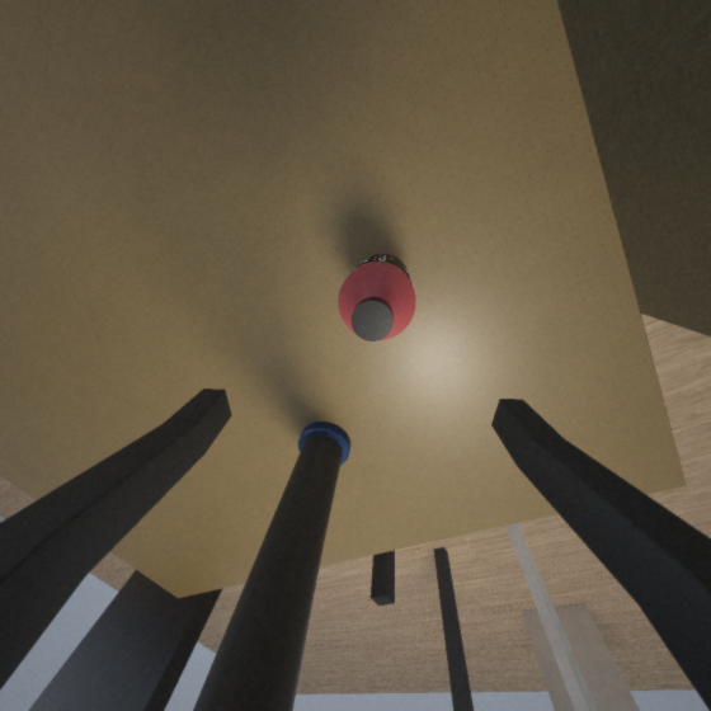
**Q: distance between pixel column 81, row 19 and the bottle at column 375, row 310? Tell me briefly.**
roughly 42.1 cm

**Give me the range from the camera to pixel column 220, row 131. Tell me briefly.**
Looks like 28.3 cm.

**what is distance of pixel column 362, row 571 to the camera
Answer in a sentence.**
Its depth is about 216.2 cm.

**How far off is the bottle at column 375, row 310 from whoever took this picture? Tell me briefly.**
Looks like 18.1 cm.

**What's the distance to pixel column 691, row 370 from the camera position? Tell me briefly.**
Estimated at 112.6 cm.

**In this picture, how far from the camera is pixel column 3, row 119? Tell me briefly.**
30.6 cm.

